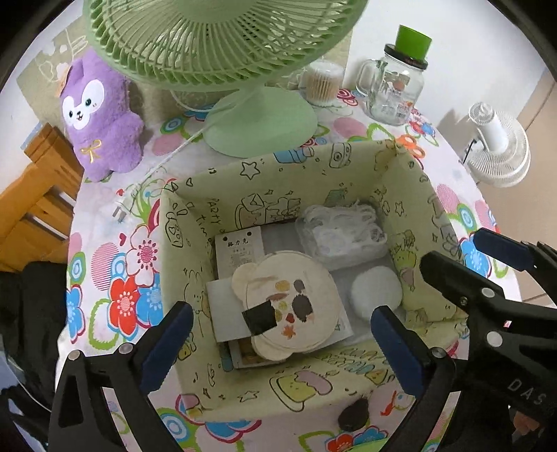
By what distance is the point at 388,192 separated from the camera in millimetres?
176

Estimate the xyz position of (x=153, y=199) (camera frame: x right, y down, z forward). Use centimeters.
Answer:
(-16.5, -5.6, 23.8)

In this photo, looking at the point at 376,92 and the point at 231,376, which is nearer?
the point at 231,376

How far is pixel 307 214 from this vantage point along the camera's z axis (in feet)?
0.605

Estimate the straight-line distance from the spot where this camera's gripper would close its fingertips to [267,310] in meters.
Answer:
0.012

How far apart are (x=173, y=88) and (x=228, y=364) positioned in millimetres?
242

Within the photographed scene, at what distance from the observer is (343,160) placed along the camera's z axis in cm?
14.4

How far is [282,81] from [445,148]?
0.335m

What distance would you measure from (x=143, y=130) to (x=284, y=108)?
0.854ft

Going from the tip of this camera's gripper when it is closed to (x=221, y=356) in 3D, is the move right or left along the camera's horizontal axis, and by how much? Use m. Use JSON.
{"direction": "left", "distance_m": 0.043}

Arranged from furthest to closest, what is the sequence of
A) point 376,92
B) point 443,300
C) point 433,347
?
point 376,92, point 443,300, point 433,347

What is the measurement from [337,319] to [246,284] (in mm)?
71

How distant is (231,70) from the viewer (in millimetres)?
122

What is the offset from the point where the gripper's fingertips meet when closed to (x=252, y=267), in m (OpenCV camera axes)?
(-0.019, -0.018, 0.012)

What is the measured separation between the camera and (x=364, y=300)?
0.170 metres

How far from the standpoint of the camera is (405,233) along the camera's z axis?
0.165 m

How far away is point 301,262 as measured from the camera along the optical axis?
157 millimetres

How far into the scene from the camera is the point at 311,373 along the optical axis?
0.117 m

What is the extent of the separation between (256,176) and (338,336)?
0.134 metres

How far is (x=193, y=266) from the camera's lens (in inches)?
5.45

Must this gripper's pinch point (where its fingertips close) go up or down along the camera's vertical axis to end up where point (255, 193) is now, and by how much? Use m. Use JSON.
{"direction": "up", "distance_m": 0.071}

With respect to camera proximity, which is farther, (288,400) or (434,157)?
(434,157)

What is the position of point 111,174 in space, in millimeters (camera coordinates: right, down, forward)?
(-282, -115, 261)

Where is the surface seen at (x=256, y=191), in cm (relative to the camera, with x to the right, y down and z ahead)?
(-1.7, -3.7, 15.1)

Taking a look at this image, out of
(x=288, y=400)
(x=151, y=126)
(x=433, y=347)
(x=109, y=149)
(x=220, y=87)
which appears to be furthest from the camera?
(x=151, y=126)

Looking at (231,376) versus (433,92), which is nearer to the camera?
(231,376)

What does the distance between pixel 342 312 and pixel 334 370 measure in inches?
2.19
